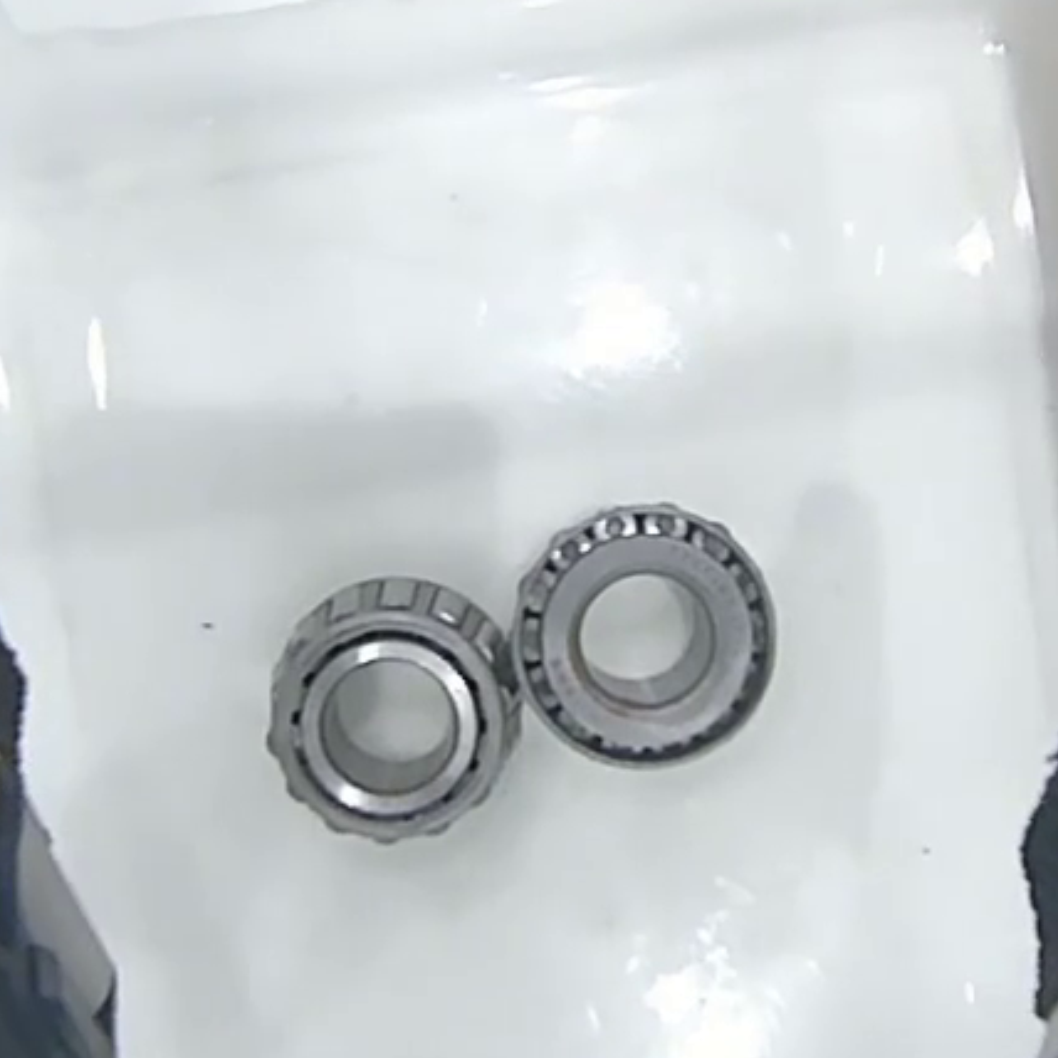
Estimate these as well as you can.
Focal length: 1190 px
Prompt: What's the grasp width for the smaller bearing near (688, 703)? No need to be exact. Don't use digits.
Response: four centimetres

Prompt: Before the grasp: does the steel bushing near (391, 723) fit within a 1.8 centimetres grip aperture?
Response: no

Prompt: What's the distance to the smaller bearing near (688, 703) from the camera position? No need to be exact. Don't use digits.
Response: seventeen centimetres

